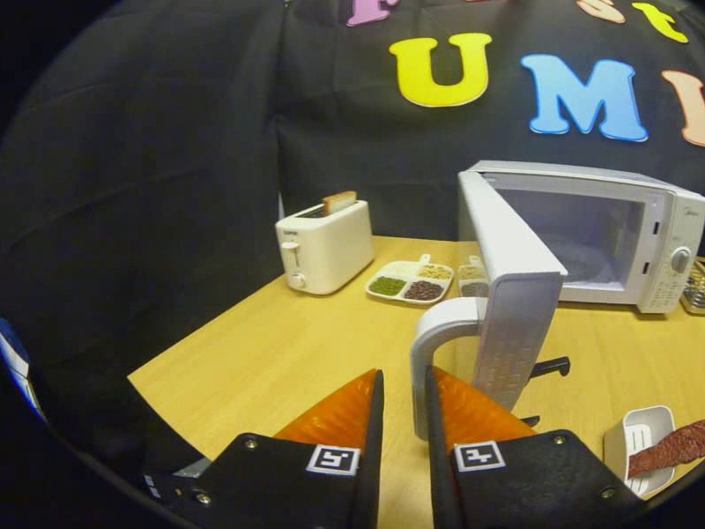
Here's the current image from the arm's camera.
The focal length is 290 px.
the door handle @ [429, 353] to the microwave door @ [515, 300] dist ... 5.7 centimeters
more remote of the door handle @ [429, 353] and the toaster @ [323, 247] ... the toaster
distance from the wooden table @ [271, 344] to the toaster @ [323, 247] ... 21.9 centimeters
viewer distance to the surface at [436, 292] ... 52.1 centimeters
